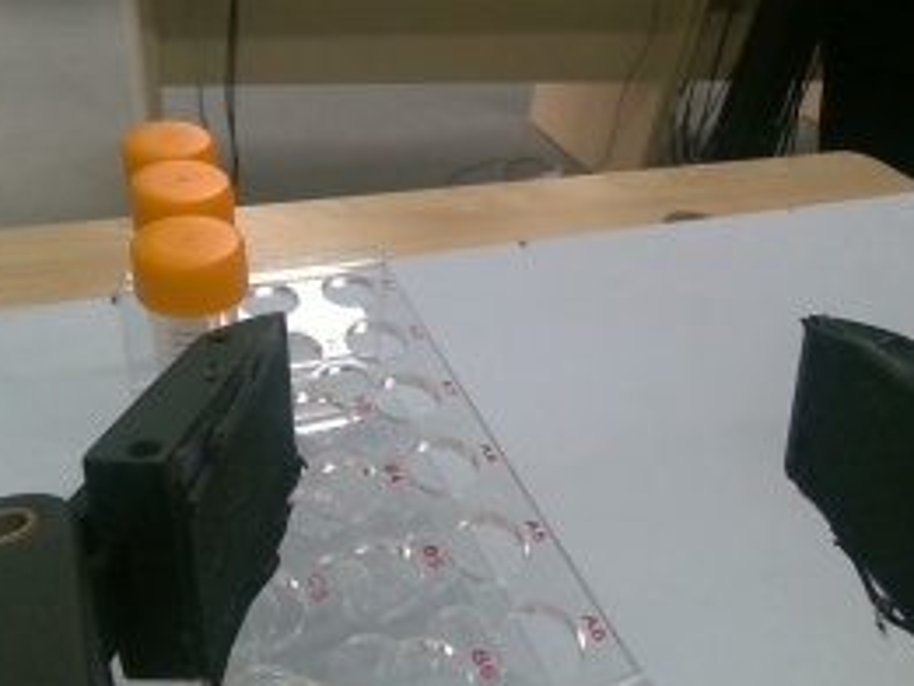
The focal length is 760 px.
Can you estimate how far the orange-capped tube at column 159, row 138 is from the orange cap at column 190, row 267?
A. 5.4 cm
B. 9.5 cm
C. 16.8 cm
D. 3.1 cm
A
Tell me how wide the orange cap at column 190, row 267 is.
2.0 cm
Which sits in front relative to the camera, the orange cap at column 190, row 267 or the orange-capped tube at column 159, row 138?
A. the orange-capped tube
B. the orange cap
B
